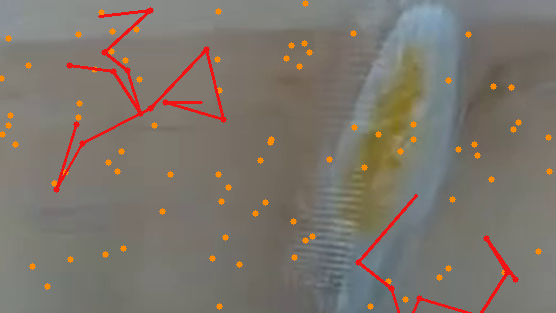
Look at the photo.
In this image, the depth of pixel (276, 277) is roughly 11.2 cm.
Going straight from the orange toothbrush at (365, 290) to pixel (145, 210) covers 3.7 cm.
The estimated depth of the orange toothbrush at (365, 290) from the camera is 11.3 cm.
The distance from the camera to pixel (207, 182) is 10.7 cm.
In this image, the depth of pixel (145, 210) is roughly 10.7 cm.
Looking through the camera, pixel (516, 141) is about 11.1 cm away.
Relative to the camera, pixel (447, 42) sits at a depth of 10.5 cm.
